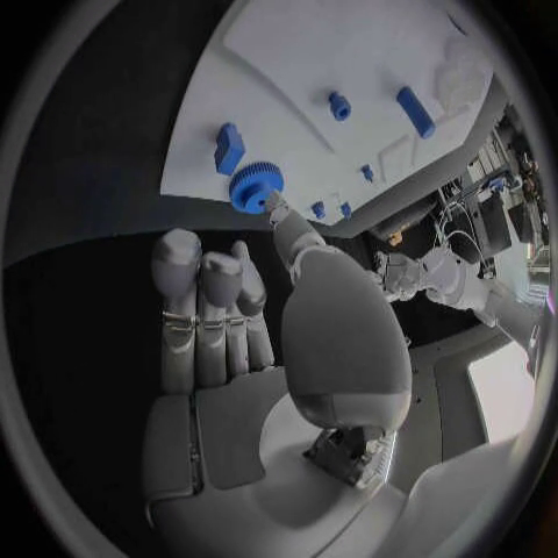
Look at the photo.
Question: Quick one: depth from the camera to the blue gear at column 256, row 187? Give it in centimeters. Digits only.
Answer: 14.1

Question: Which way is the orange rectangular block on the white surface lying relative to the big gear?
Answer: The rectangular block next to the big gear is blue, not orange.

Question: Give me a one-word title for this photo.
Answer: Robotics

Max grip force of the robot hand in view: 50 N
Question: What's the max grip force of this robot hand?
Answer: The robot hand's max grip force is 50 N.

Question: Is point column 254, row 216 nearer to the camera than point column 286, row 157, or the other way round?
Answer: point column 286, row 157

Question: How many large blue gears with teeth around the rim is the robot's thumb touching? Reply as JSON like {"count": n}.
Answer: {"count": 1}

